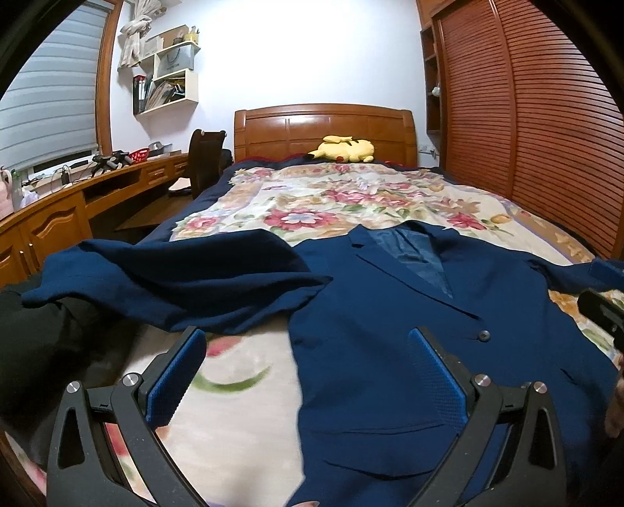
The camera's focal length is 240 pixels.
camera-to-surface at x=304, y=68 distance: 134.1 cm.
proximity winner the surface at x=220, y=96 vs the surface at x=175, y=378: The surface at x=175, y=378.
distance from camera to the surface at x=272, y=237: 28.9 cm.
